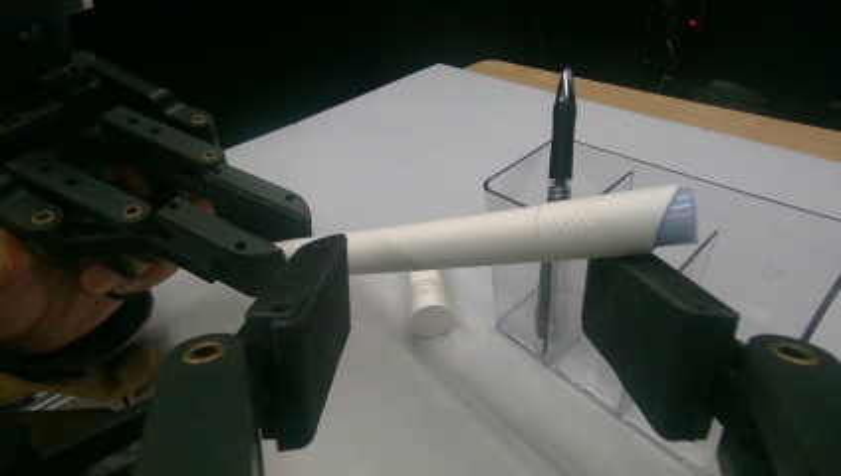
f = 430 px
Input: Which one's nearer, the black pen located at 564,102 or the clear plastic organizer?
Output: clear plastic organizer
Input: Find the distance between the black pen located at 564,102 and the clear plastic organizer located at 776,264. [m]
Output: 0.114
